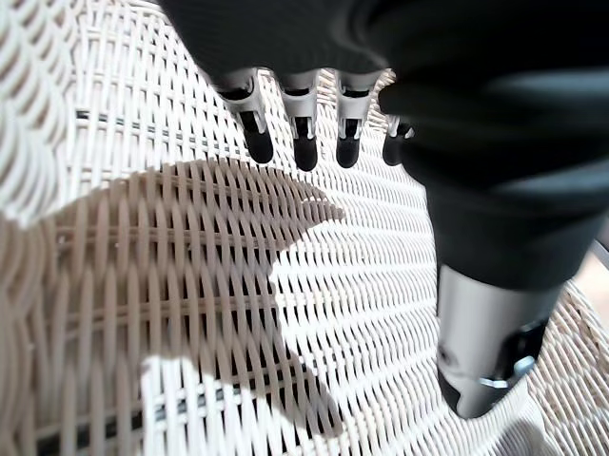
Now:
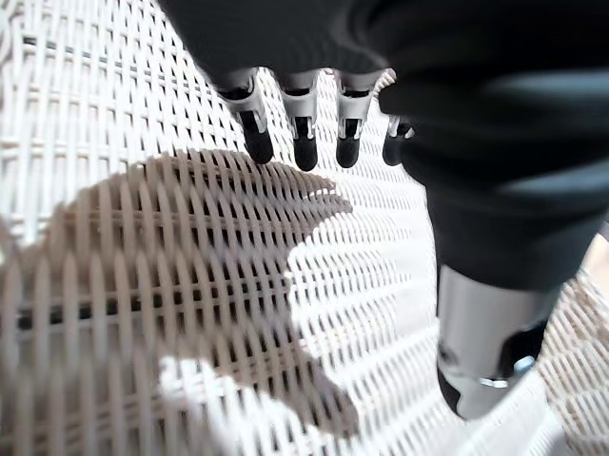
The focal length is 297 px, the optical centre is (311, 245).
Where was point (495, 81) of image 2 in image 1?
on the gripper
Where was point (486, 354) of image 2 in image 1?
on the gripper
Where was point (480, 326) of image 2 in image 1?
on the gripper
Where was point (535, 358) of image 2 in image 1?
on the gripper
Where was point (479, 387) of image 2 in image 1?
on the gripper
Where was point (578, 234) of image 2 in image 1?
on the gripper
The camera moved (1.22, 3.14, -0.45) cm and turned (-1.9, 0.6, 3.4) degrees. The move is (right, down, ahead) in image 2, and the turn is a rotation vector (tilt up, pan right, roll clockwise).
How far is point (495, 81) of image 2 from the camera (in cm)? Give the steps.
Match in image 1: it moves with the camera, so can't triangulate
Estimated depth ≈ 4.3 cm
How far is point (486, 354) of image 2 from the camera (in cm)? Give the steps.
Match in image 1: it moves with the camera, so can't triangulate
Estimated depth ≈ 7.3 cm
